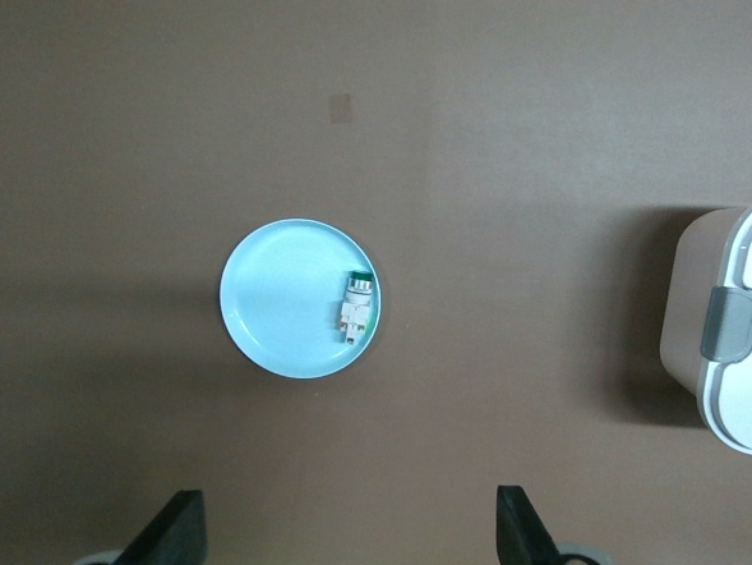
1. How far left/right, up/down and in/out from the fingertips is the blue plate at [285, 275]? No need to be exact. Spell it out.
eleven centimetres to the left, then seven centimetres up, then forty-two centimetres forward
